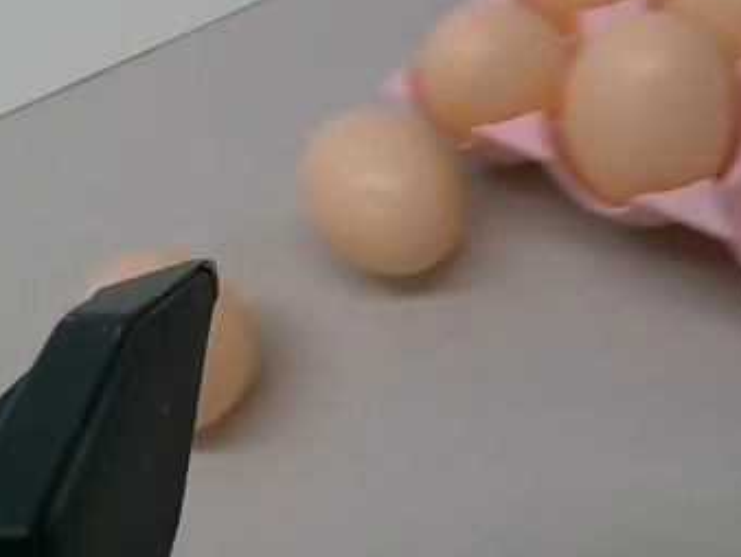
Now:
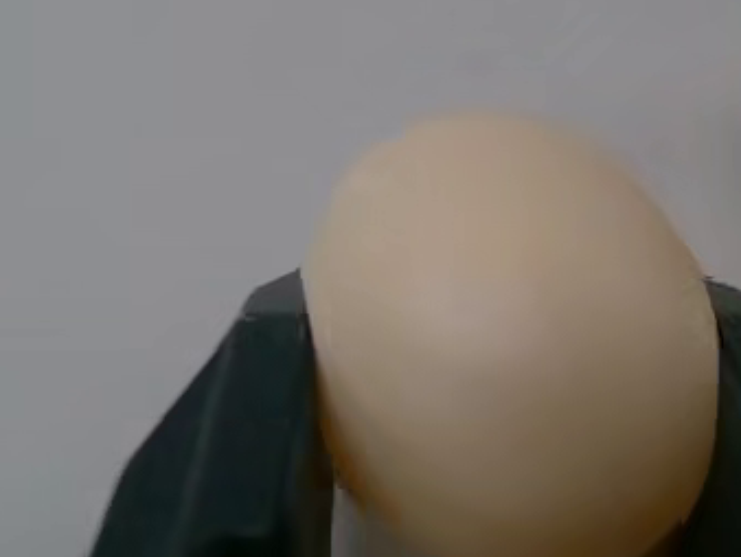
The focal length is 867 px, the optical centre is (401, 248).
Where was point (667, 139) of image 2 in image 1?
[257, 233]
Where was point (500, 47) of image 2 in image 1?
[178, 209]
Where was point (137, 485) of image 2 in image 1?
on the gripper
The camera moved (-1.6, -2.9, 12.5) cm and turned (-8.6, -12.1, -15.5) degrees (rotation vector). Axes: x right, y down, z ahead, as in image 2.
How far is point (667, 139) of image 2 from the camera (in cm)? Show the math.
Match in image 1: (257, 233)
Lens distortion: small
Corrected for the turn = (257, 233) rotated by (8.6, 12.1, 15.5) degrees = (466, 90)
Parallax in x = 466 − 667 = -201 px
Pixels from centre = 466 − 401 = 65 px
Depth = (focal length × move right − pixels from centre × move ahead) ÷ parallax = (867 × (-1.6) − 65 × 12.5) ÷ (-201) = (-1387.2 − 812.5) ÷ (-201) = -2199.7 ÷ (-201) = 10.9 cm
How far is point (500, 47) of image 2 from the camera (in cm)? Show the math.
Match in image 1: (178, 209)
Lens distortion: small
Corrected for the turn = (178, 209) rotated by (8.6, 12.1, 15.5) degrees = (397, 47)
Parallax in x = 397 − 500 = -103 px
Pixels from centre = 397 − 401 = -4 px
Depth = (focal length × move right − pixels from centre × move ahead) ÷ parallax = (867 × (-1.6) − (-4) × 12.5) ÷ (-103) = (-1387.2 − (-50)) ÷ (-103) = -1337.2 ÷ (-103) = 13.0 cm
